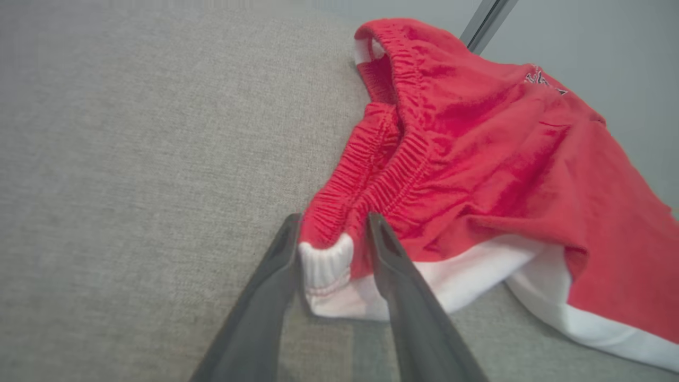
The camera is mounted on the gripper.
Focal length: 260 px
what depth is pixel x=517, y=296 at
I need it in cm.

~12.5 centimetres

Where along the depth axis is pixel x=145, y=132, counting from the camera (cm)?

~12.2 centimetres

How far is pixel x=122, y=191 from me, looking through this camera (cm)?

~10.4 centimetres

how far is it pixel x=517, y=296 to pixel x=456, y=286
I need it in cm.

~4.2 centimetres

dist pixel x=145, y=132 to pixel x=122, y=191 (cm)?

~3.4 centimetres

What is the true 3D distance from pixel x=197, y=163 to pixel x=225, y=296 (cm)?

~6.3 centimetres

